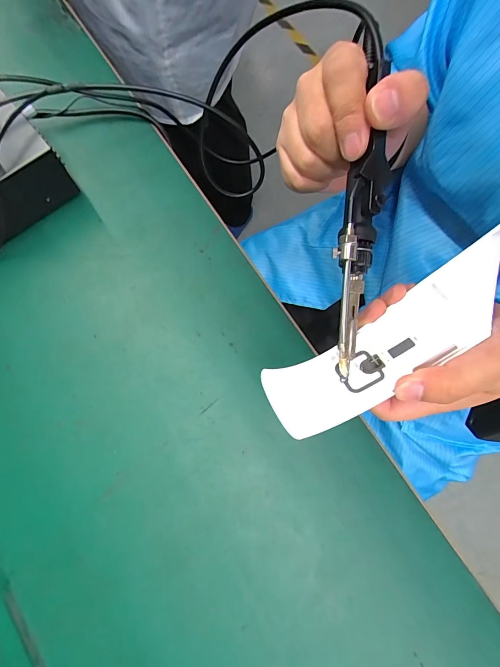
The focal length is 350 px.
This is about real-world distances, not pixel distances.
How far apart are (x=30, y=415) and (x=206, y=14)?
0.593 m

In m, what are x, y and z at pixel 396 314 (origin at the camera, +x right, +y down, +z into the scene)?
(0.098, -0.012, 0.232)

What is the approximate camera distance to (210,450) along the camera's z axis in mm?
331

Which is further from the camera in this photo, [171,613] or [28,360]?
[28,360]

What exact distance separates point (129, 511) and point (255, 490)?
115 millimetres

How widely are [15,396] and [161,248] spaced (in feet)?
0.678

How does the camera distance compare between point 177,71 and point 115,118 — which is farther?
point 177,71

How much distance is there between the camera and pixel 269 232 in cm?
55.9

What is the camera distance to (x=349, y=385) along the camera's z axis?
0.223m

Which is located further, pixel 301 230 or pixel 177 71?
pixel 177 71

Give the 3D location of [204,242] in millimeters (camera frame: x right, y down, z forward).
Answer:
(-50, -101, 385)

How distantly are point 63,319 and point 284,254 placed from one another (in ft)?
1.027

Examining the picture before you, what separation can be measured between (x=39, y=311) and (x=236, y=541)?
0.967ft

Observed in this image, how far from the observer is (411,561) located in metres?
0.316

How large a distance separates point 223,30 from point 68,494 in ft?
2.249

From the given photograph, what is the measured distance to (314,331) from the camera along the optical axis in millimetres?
516

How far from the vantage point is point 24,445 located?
0.324 meters

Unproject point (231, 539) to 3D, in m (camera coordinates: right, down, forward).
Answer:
(-0.016, 0.188, 0.316)

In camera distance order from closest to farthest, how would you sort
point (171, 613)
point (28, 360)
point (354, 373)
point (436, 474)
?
point (354, 373) → point (171, 613) → point (28, 360) → point (436, 474)

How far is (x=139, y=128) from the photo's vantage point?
41.6 centimetres

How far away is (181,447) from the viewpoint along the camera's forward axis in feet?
1.084

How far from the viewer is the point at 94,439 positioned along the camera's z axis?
0.329 metres

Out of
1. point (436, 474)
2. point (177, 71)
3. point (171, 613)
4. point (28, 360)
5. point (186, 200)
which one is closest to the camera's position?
point (171, 613)
